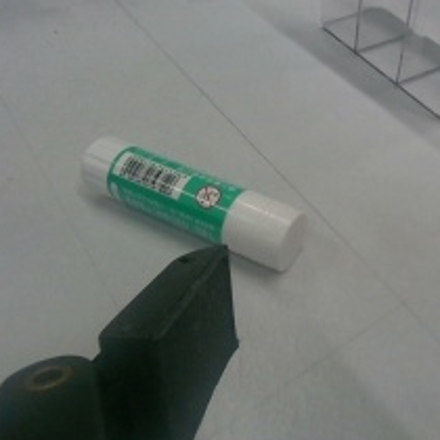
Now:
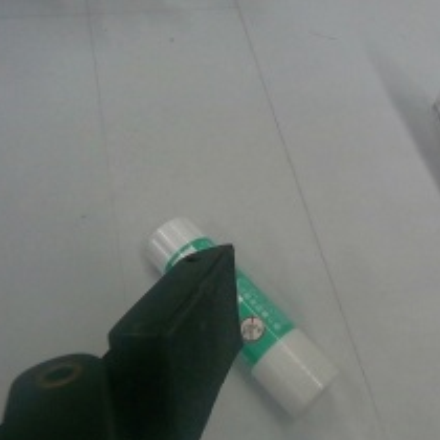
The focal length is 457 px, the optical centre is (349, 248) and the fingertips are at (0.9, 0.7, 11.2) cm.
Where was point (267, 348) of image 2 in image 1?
[227, 208]
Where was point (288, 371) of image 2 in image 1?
[254, 221]
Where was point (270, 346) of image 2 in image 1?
[229, 205]
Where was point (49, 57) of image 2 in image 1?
out of view
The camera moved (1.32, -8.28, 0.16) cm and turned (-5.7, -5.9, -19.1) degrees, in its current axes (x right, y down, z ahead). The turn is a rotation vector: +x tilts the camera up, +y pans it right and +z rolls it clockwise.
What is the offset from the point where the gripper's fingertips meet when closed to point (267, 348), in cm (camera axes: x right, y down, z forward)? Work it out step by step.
Match in image 1: (227, 208)
Lens distortion: small
With the camera's turn undone = (227, 208) rotated by (5.7, 5.9, 19.1) degrees = (301, 134)
Disparity in y = 134 - 348 = -214 px
Pixels from centre = 134 - 248 = -114 px
Depth = (focal length · move down - pixels from centre · move ahead) / disparity = (457 · (-8.28) - (-114) · 0.16) / (-214) = (-3783.96 - (-18.24)) / (-214) = -3765.72 / (-214) = 17.6 cm
Right of the camera = (x - centre x) · depth / focal length = (267 - 349) · 17.6 / 457 = -3.2 cm
Down from the camera = (y - centre y) · depth / focal length = (348 - 248) · 17.6 / 457 = 3.9 cm
Offset = (right, down, depth) - fingertips = (-3.2, 3.9, 17.6) - (0.9, 0.7, 11.2) = (-4.1, 3.2, 6.4) cm
Is that point where the fingertips would close? no
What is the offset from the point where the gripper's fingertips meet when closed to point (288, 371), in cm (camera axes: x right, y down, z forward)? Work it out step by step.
Match in image 1: (254, 221)
Lens distortion: small
With the camera's turn undone = (254, 221) rotated by (5.7, 5.9, 19.1) degrees = (322, 155)
Disparity in y = 155 - 371 = -216 px
Pixels from centre = 155 - 248 = -93 px
Depth = (focal length · move down - pixels from centre · move ahead) / disparity = (457 · (-8.28) - (-93) · 0.16) / (-216) = (-3783.96 - (-14.88)) / (-216) = -3769.08 / (-216) = 17.4 cm
Right of the camera = (x - centre x) · depth / focal length = (288 - 349) · 17.4 / 457 = -2.3 cm
Down from the camera = (y - centre y) · depth / focal length = (371 - 248) · 17.4 / 457 = 4.7 cm
Offset = (right, down, depth) - fingertips = (-2.3, 4.7, 17.4) - (0.9, 0.7, 11.2) = (-3.2, 4.0, 6.2) cm
Is that point where the fingertips would close? no
